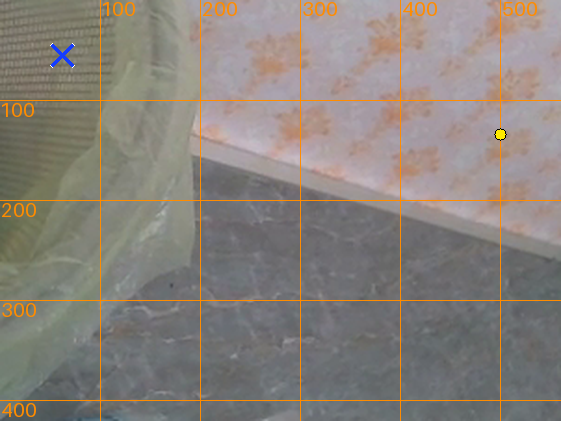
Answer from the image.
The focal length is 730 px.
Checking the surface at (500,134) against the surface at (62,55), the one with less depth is the surface at (62,55).
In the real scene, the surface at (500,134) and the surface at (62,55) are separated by 55 cm, point to point.
